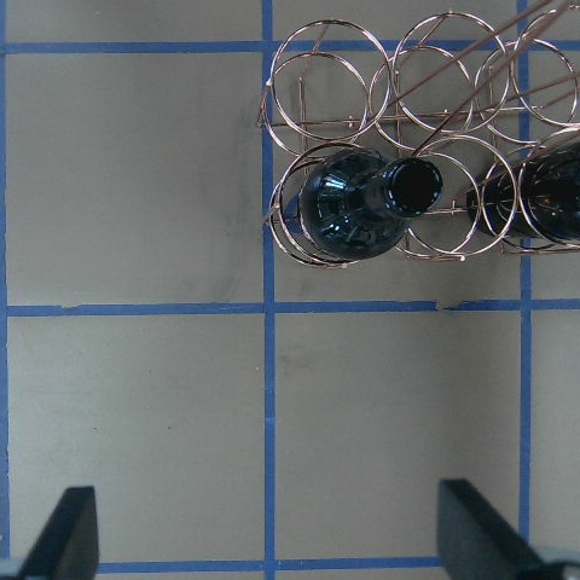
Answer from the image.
Prompt: how much to move the arm left or right and up or down so it lines up with the bottle at column 359, row 198
Response: Right: 6.5 cm; up: 9.6 cm

Prompt: Along the line the hand is pointing, how far ahead of the fingertips does the bottle at column 359, row 198 lie?
Response: 16.4 cm

